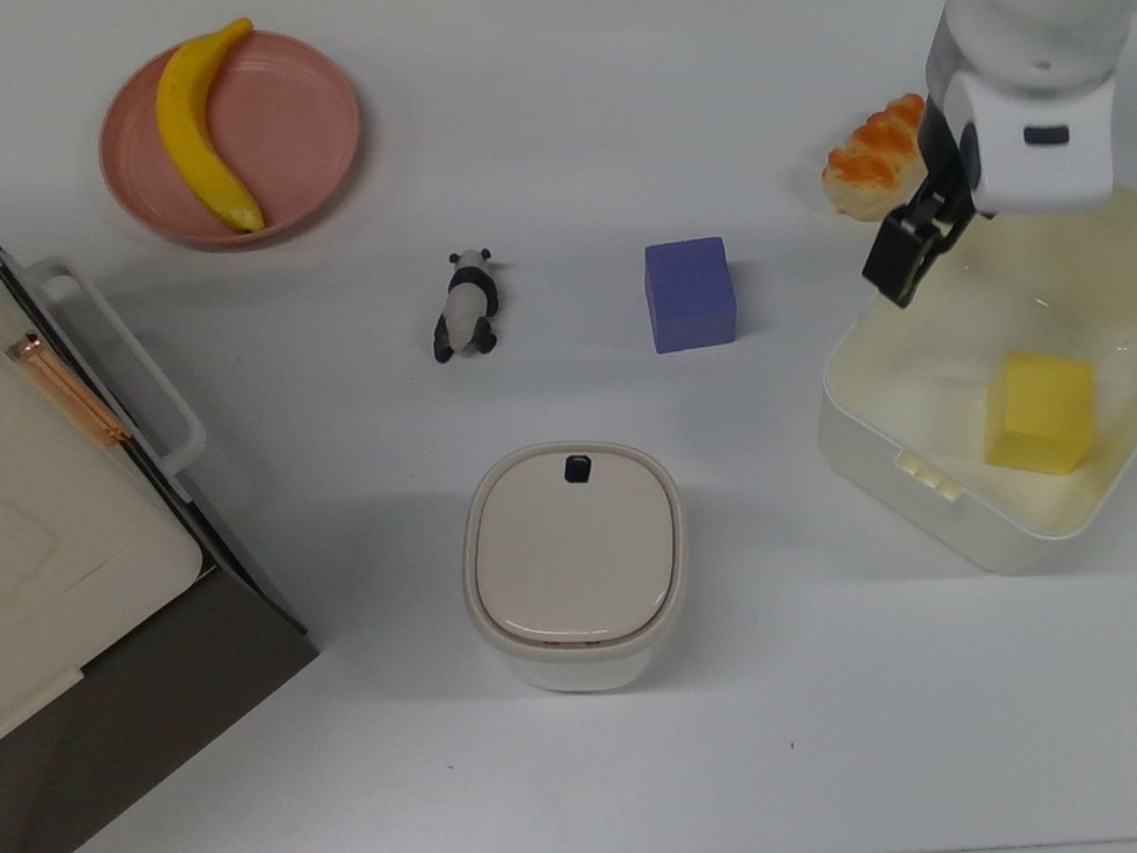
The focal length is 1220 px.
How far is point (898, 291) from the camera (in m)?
0.710
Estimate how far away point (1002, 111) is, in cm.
57.9
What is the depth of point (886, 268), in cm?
71.4
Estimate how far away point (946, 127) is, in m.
0.635
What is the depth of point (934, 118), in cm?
64.3
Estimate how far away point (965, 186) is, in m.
0.660
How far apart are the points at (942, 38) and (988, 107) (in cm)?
4.4
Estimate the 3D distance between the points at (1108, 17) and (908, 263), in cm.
19.2
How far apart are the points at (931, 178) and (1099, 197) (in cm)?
11.6
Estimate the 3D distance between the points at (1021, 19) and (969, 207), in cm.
17.0
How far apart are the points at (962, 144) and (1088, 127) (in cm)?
5.9
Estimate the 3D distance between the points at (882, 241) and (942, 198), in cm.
4.0
